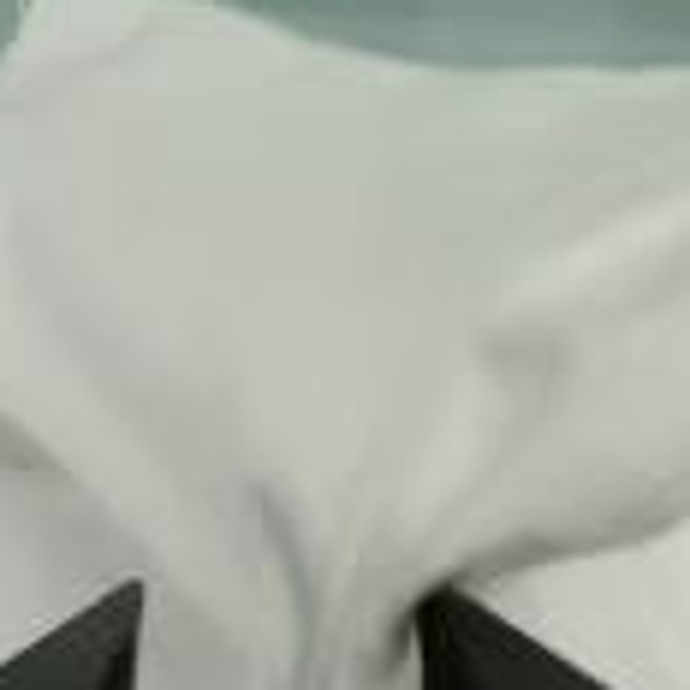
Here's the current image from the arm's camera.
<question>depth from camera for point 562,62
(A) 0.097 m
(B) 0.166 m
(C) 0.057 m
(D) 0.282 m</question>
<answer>(D) 0.282 m</answer>
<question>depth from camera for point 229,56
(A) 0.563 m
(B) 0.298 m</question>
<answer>(B) 0.298 m</answer>
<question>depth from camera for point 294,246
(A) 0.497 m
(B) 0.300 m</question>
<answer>(B) 0.300 m</answer>
